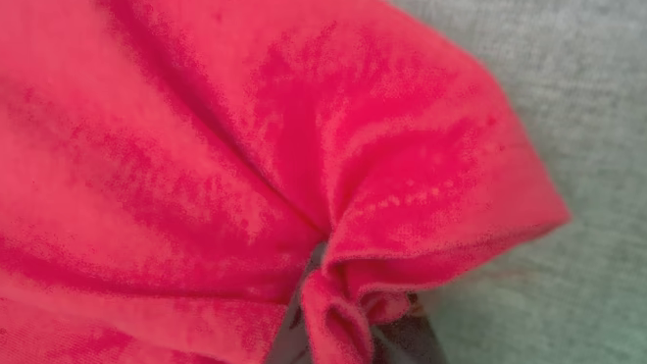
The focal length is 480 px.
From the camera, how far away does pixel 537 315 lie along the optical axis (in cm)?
7.6

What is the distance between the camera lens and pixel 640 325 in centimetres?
7.0

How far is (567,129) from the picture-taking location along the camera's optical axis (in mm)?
72

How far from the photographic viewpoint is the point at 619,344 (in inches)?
2.79

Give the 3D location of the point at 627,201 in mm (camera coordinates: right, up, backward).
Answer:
(46, -3, -70)

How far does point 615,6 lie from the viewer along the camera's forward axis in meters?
0.070

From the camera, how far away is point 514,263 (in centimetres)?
7.7

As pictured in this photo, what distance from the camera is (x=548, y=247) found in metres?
0.074

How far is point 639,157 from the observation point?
69 mm

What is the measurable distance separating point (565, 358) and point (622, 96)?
42 mm

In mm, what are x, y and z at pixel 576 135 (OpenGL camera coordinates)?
(39, 7, -72)

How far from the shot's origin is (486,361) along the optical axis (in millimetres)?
79

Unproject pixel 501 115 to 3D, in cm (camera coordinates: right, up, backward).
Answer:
(2.7, 1.0, -7.3)
